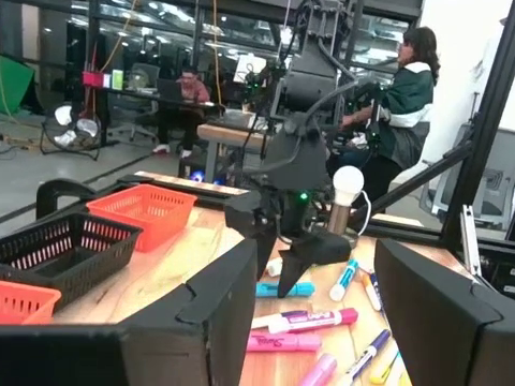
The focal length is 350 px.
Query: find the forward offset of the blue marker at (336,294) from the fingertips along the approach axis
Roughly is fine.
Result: 13 inches
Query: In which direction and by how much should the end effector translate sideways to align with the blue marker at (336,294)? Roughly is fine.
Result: 2 inches to the right
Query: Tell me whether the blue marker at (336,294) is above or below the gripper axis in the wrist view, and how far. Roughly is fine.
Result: 10 inches down
